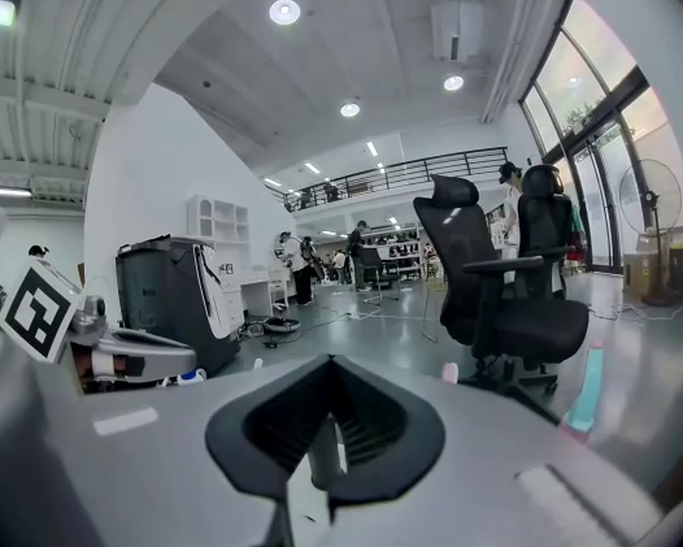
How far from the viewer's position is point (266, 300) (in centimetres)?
296.2

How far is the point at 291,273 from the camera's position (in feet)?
13.09

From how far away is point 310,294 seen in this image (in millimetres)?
4033

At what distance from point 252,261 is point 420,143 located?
19.144 ft

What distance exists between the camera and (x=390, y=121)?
485.6 cm

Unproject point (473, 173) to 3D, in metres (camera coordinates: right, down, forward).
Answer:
(3.724, -2.732, 4.507)

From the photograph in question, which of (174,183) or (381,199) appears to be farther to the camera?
(381,199)

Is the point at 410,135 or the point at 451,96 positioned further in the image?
the point at 410,135

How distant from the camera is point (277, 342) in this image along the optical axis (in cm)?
189.7

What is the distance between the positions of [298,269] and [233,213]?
1.60 metres

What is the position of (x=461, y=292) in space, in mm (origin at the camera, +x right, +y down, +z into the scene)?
(484, 83, 726)

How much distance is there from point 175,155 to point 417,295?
173.60 inches

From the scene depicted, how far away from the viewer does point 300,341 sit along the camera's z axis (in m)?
1.94

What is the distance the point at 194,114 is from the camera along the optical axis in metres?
2.03

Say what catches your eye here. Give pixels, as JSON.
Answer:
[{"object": "blurred teal strip", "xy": [587, 394]}]

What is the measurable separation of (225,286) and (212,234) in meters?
0.80

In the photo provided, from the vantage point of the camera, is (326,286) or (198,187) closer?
(198,187)

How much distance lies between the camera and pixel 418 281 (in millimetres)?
5081
